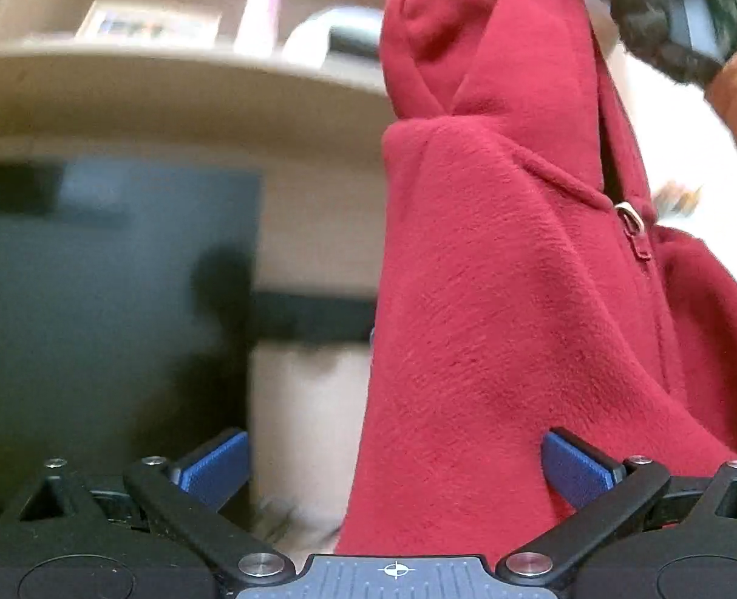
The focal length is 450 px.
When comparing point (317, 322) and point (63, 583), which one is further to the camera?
point (317, 322)

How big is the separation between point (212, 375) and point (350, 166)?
36.9 centimetres

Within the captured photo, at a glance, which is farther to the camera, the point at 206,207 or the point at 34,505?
the point at 206,207

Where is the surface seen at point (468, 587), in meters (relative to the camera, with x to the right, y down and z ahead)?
(0.013, 0.040, 0.053)

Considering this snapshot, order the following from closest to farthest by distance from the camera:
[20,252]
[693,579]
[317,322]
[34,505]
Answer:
[693,579]
[34,505]
[20,252]
[317,322]

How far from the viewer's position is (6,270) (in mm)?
320

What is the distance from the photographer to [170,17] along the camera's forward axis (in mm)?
433

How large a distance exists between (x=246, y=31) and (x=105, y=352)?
0.38m

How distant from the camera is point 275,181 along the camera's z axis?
58.5 cm

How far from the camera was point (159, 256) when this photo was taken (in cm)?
37.9

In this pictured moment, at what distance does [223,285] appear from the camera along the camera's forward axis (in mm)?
398

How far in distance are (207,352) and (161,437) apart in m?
0.09

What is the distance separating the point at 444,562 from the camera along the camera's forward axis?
5.9 centimetres

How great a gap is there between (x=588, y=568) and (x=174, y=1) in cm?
69.4

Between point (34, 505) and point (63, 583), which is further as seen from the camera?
point (34, 505)

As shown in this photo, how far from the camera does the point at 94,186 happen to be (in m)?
0.36

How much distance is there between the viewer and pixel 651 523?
7.3cm

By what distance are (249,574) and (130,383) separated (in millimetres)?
361

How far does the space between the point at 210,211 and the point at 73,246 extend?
0.14 m

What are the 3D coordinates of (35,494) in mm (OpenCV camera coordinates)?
(-68, 38, 67)

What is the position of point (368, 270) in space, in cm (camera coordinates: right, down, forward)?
(0.0, -4.0, 63.3)

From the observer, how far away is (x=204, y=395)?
0.39 metres

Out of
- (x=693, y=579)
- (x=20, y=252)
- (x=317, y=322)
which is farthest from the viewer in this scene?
(x=317, y=322)
